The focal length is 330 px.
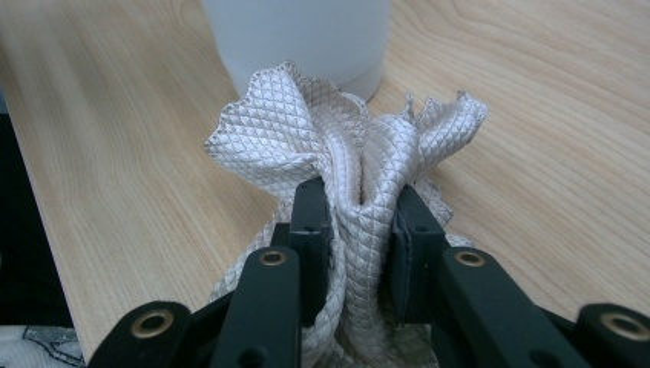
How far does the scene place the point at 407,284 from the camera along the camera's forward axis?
7.4 cm

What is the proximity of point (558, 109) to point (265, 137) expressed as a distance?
0.485ft

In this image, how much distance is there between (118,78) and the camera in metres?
0.202

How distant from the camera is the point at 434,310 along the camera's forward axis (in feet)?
0.237

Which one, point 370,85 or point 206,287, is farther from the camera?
point 370,85

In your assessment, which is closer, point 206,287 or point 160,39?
point 206,287

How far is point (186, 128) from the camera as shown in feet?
0.577

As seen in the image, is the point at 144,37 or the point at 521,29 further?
the point at 144,37

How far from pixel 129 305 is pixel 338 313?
0.096 m

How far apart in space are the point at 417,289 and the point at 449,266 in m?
0.012

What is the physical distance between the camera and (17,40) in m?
0.232

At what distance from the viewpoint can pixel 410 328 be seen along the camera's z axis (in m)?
0.085

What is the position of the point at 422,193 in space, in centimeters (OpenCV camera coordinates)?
(3.1, 0.3, 10.7)

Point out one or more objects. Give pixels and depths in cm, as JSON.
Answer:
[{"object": "cloth", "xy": [345, 144], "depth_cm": 9.6}]

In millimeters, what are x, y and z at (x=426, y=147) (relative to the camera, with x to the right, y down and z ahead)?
(31, -11, 101)

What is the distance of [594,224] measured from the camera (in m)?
0.130

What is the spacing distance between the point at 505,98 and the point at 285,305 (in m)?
0.162

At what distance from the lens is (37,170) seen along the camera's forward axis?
170 millimetres
